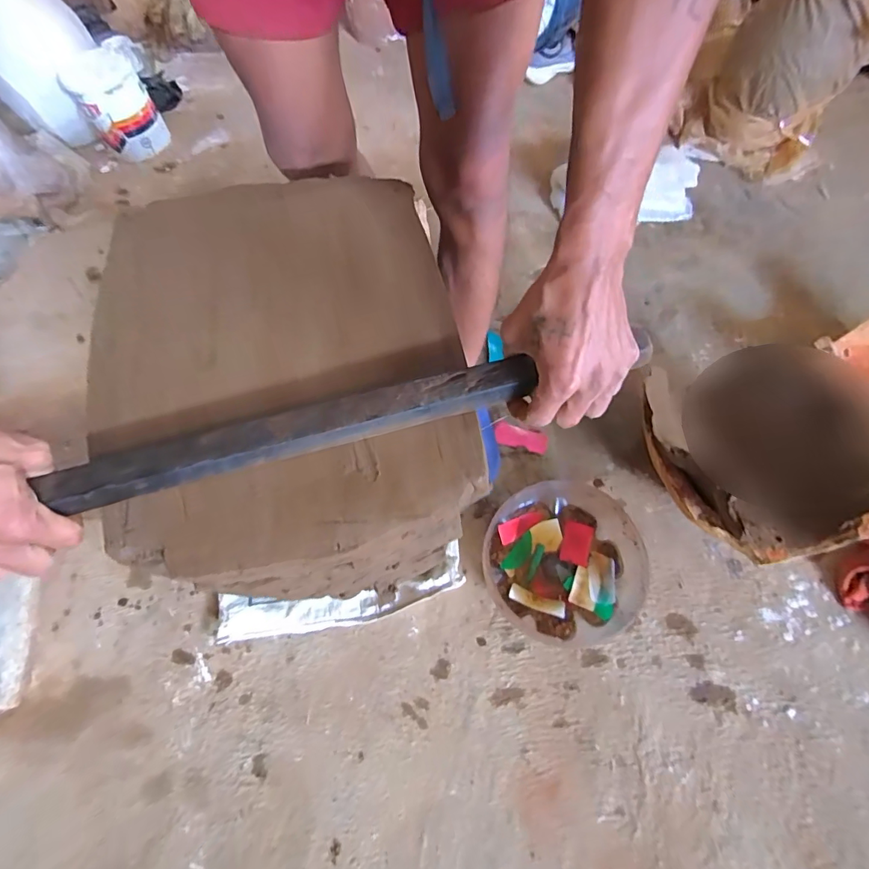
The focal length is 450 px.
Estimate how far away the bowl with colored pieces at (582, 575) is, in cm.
74.6
